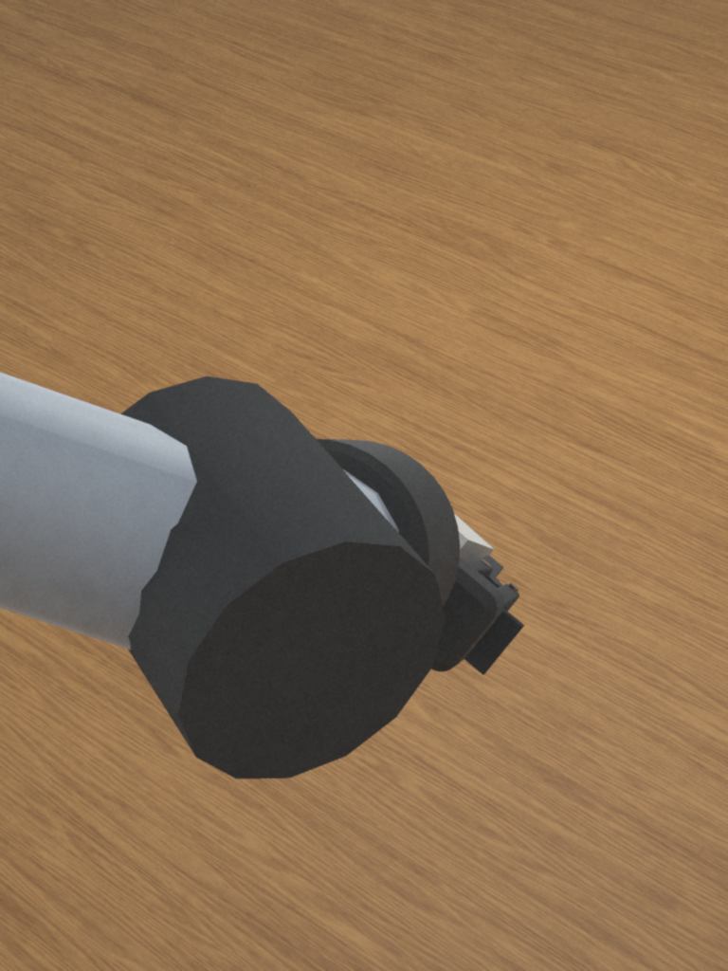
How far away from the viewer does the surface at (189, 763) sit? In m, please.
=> about 1.98 m
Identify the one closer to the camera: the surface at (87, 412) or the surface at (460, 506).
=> the surface at (87, 412)
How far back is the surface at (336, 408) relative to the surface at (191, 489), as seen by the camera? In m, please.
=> about 2.13 m
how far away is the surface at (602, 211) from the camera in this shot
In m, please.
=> about 3.07 m
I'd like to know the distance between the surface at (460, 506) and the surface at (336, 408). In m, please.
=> about 0.29 m
